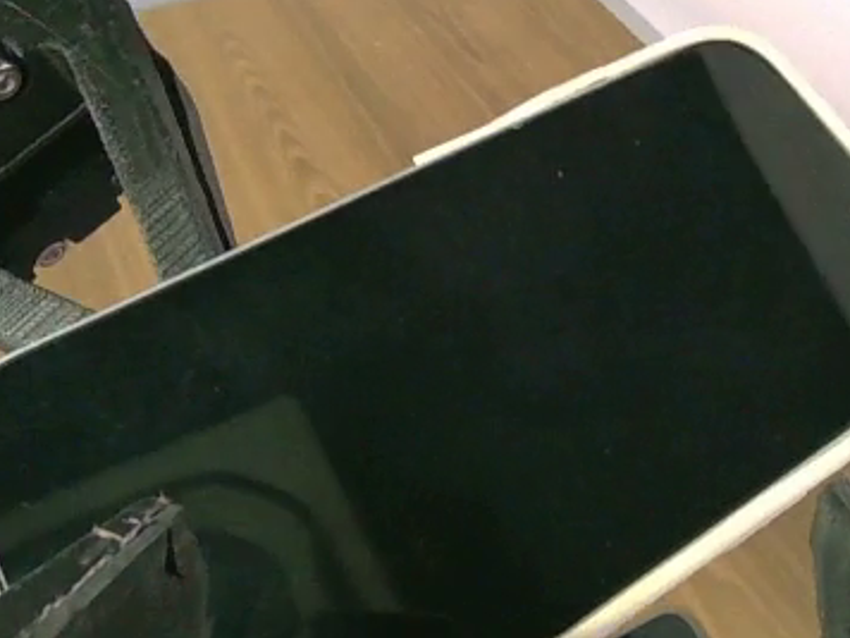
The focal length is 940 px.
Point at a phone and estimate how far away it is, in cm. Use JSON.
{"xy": [450, 419], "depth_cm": 13.1}
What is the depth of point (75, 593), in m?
0.071
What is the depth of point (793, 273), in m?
0.148
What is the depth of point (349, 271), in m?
0.139
